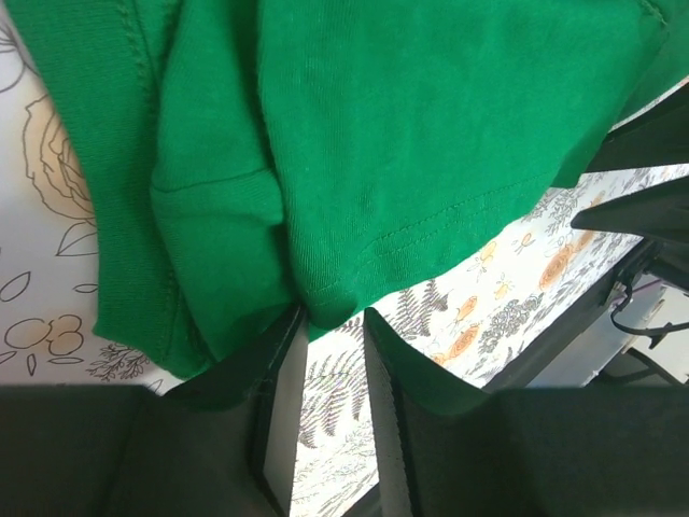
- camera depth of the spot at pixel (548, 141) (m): 0.171
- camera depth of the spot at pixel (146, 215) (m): 0.102
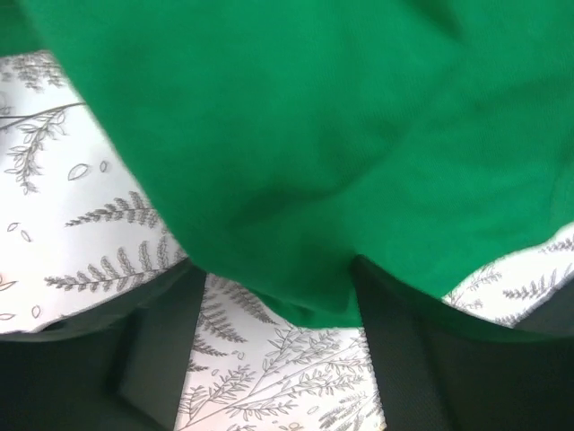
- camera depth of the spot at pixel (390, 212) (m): 0.144
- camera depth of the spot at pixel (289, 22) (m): 0.104
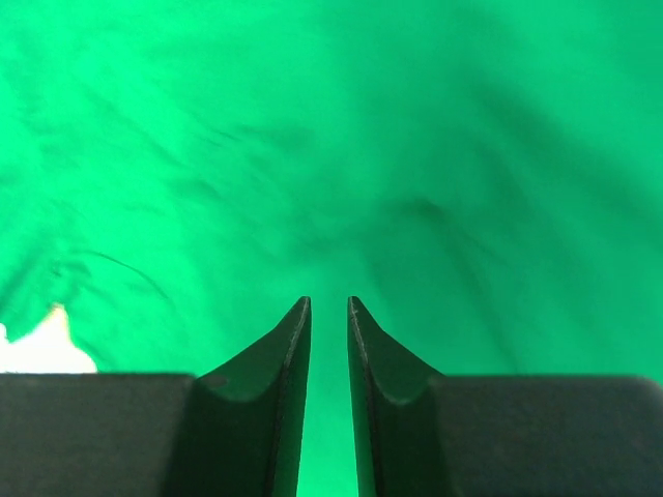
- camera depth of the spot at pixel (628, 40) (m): 0.137
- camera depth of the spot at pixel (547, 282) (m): 0.163
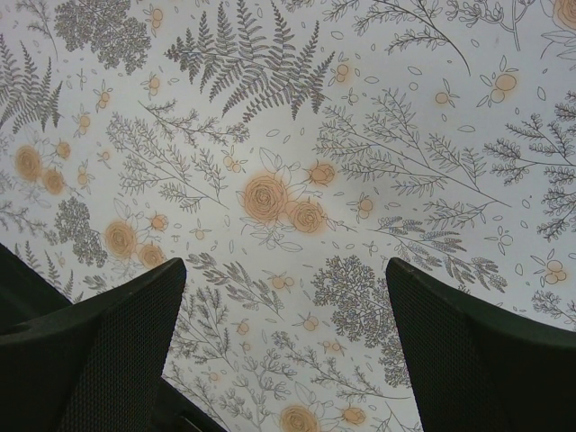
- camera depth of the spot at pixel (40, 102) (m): 0.379
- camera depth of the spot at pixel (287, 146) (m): 0.302
